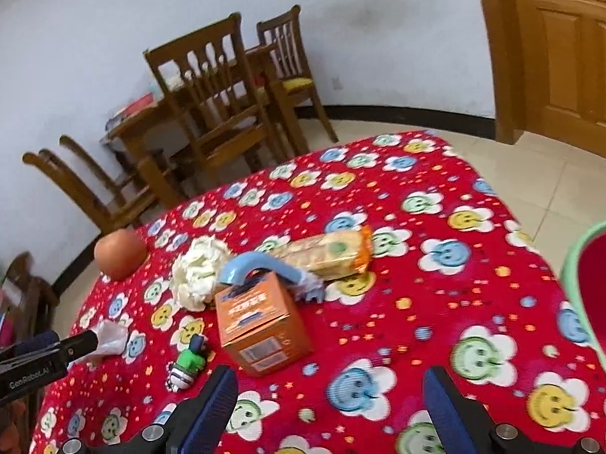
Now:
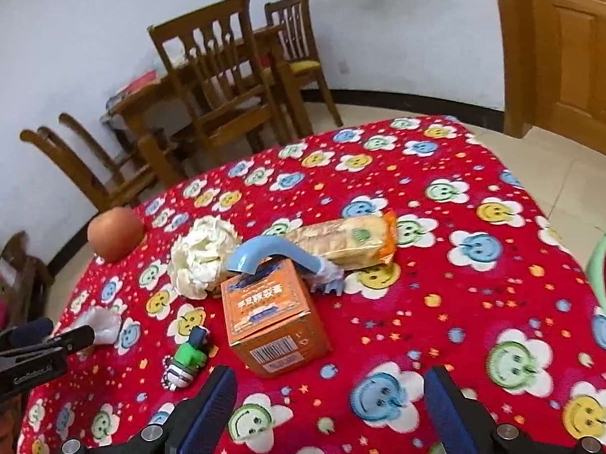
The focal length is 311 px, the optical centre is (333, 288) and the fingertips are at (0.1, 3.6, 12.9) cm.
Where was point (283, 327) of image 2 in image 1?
[267, 329]
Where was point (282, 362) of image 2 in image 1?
[269, 361]
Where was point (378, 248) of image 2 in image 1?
[353, 258]
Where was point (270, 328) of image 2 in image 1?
[255, 330]
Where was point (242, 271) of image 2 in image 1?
[233, 283]
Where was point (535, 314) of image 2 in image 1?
[499, 311]
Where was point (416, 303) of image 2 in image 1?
[388, 306]
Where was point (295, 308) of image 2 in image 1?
[276, 312]
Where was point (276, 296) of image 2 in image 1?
[261, 303]
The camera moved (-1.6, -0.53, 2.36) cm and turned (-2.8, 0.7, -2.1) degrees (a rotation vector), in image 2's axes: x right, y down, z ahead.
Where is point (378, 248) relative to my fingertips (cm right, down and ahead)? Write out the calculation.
Same point in image 1: (353, 258)
Lens distortion: small
With the camera's turn undone = (353, 258) rotated by (2.8, -0.7, 2.1) degrees = (351, 243)
Shift in x = 351 - 378 = -27 px
Pixels from centre = 351 - 333 = 18 px
Depth = (focal length × move right - pixels from centre × move ahead) / shift = (311 × (-1.6) - 18 × 2.36) / (-27) = (-497.6 - 42.48) / (-27) = -540.08 / (-27) = 20.0 cm
Right of the camera = (x - centre x) × depth / focal length = (378 - 333) × 20.0 / 311 = 2.9 cm
Down from the camera = (y - centre y) × depth / focal length = (248 - 288) × 20.0 / 311 = -2.6 cm
Offset = (right, down, depth) - fingertips = (2.9, -2.6, 20.0) - (0.1, 3.6, 12.9) = (2.8, -6.2, 7.1) cm
Would closing now pinch that exact spot? no
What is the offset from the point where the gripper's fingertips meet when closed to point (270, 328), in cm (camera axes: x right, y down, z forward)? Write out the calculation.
Same point in image 1: (255, 330)
Lens distortion: small
With the camera's turn undone = (255, 330) rotated by (2.8, -0.7, 2.1) degrees = (250, 312)
Shift in x = 250 - 270 = -20 px
Pixels from centre = 250 - 333 = -83 px
Depth = (focal length × move right - pixels from centre × move ahead) / shift = (311 × (-1.6) - (-83) × 2.36) / (-20) = (-497.6 - (-195.88)) / (-20) = -301.72 / (-20) = 15.1 cm
Right of the camera = (x - centre x) × depth / focal length = (270 - 333) × 15.1 / 311 = -3.1 cm
Down from the camera = (y - centre y) × depth / focal length = (328 - 288) × 15.1 / 311 = 1.9 cm
Offset = (right, down, depth) - fingertips = (-3.1, 1.9, 15.1) - (0.1, 3.6, 12.9) = (-3.2, -1.7, 2.2) cm
Would closing now pinch that exact spot? no
